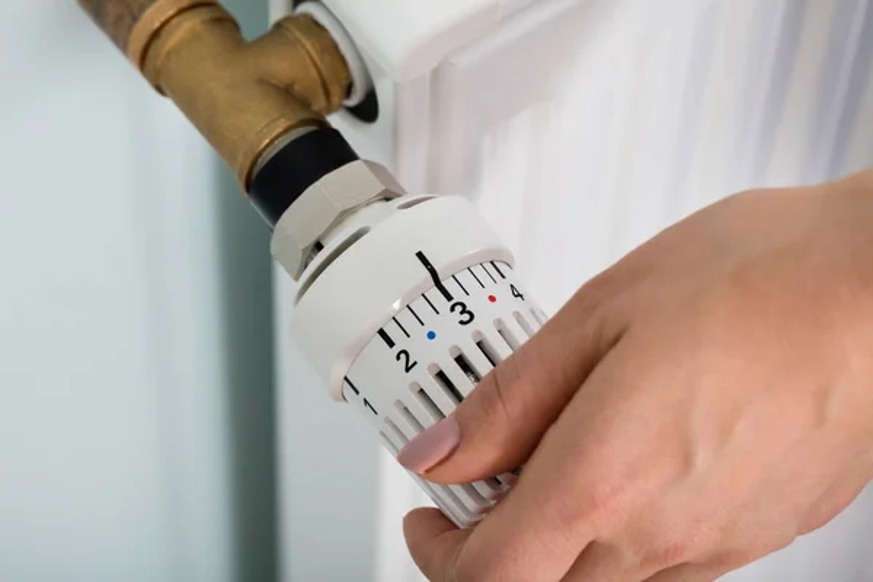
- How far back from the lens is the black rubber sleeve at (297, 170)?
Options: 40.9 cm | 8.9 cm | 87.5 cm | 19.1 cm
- 40.9 cm
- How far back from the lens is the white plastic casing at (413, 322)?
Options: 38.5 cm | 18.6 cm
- 38.5 cm
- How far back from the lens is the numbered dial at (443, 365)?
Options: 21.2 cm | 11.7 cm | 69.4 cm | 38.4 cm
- 38.4 cm
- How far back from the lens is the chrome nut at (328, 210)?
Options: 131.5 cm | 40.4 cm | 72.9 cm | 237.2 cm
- 40.4 cm
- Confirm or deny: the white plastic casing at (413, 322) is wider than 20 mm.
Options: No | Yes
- Yes
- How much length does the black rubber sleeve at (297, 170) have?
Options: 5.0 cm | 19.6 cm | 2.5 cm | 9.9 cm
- 2.5 cm
